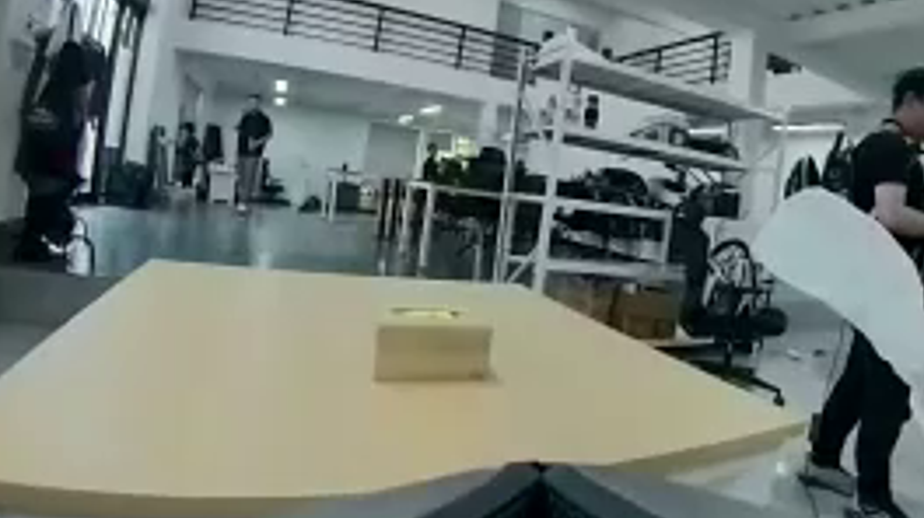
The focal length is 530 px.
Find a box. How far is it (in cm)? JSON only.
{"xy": [439, 344], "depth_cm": 68.7}
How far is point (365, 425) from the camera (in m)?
0.530
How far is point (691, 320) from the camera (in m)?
2.905
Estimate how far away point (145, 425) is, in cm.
42.4
